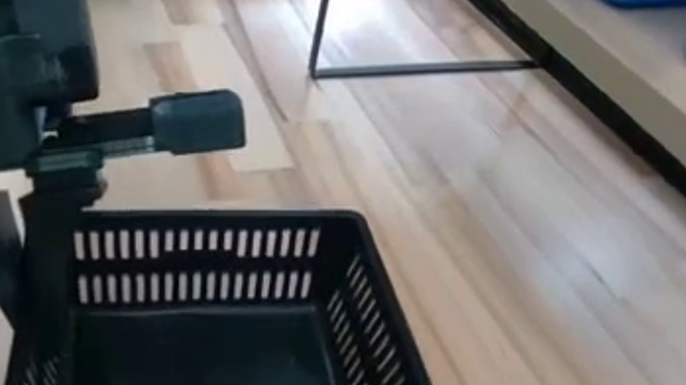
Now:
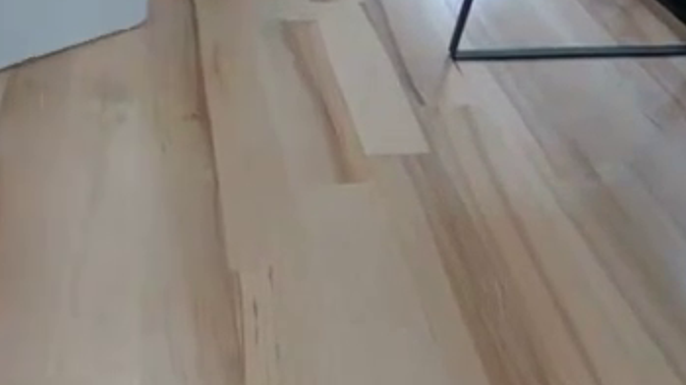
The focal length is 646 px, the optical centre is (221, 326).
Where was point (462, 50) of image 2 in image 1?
[321, 68]
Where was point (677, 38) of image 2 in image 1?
[508, 54]
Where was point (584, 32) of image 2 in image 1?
[429, 50]
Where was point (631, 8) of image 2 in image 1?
[469, 28]
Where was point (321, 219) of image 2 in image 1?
hidden
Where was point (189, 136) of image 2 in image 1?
hidden
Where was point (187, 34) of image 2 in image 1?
hidden
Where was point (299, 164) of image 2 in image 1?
[169, 184]
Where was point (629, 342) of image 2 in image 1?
[484, 336]
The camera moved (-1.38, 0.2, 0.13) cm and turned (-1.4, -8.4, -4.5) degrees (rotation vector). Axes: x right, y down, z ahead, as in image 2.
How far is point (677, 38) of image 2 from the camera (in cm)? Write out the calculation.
Match in image 1: (508, 54)
Lens distortion: small
Without the rotation = (508, 54) rotated by (1.4, 8.4, 4.5) degrees = (658, 41)
Parallax in x = 658 - 677 = -19 px
Pixels from centre = 658 - 221 = 437 px
Depth = (focal length * move right - pixels from centre * move ahead) / parallax = (646 * (-1.38) - 437 * 0.13) / (-19) = (-891.48 - 56.81) / (-19) = -948.29 / (-19) = 49.9 cm
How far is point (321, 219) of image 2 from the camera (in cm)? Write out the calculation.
Match in image 1: hidden, so can't triangulate
Depth by eye ~ 35.7 cm
